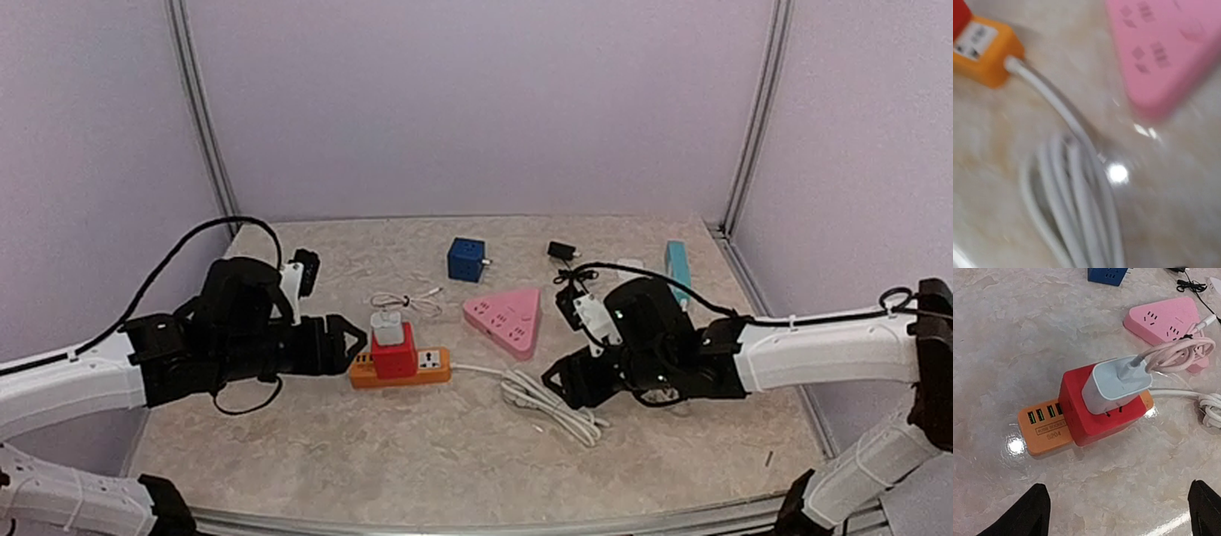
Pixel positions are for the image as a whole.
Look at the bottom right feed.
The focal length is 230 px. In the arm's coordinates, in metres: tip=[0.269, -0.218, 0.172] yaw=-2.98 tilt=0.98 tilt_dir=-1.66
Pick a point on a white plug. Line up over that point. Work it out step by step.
White plug: at (1115, 383)
Spot straight below the gripper: (1067, 491)
Error right in the picture ≈ 0.009 m
Error up in the picture ≈ 0.069 m
Picture right, in the arm's axes = (cos(yaw), sin(yaw)) = (cos(-2.98), sin(-2.98)) = (-0.987, -0.161)
Picture up, in the arm's axes = (-sin(yaw), cos(yaw)) = (0.161, -0.987)
Move = error right × picture right + error up × picture up = 0.009 × (-0.987, -0.161) + 0.069 × (0.161, -0.987) = (0.002, -0.070) m
New position = tip + move = (0.269, -0.218) + (0.002, -0.070) = (0.271, -0.288) m
Distance to move = √(0.002² + (-0.070)²) = 0.070 m
Lined up before moving (within 0.02 m)? 0.070 ≥ 0.02, so no
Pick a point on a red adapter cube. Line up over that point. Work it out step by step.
Red adapter cube: at (1092, 419)
Spot straight below the gripper: (1067, 491)
Error right in the picture ≈ 0.005 m
Error up in the picture ≈ 0.058 m
Picture right, in the arm's axes = (cos(yaw), sin(yaw)) = (cos(-2.98), sin(-2.98)) = (-0.987, -0.161)
Picture up, in the arm's axes = (-sin(yaw), cos(yaw)) = (0.161, -0.987)
Move = error right × picture right + error up × picture up = 0.005 × (-0.987, -0.161) + 0.058 × (0.161, -0.987) = (0.004, -0.058) m
New position = tip + move = (0.269, -0.218) + (0.004, -0.058) = (0.273, -0.276) m
Distance to move = √(0.004² + (-0.058)²) = 0.058 m
Lined up before moving (within 0.02 m)? 0.058 ≥ 0.02, so no
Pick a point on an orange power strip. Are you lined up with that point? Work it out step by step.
Orange power strip: at (1040, 430)
Spot straight below the gripper: (1067, 491)
Error right in the picture ≈ -0.034 m
Error up in the picture ≈ 0.060 m
Picture right, in the arm's axes = (cos(yaw), sin(yaw)) = (cos(-2.98), sin(-2.98)) = (-0.987, -0.161)
Picture up, in the arm's axes = (-sin(yaw), cos(yaw)) = (0.161, -0.987)
Move = error right × picture right + error up × picture up = -0.034 × (-0.987, -0.161) + 0.060 × (0.161, -0.987) = (0.043, -0.054) m
New position = tip + move = (0.269, -0.218) + (0.043, -0.054) = (0.312, -0.272) m
Distance to move = √(0.043² + (-0.054)²) = 0.069 m
Lined up (within 0.02 m)? 0.069 ≥ 0.02, so no
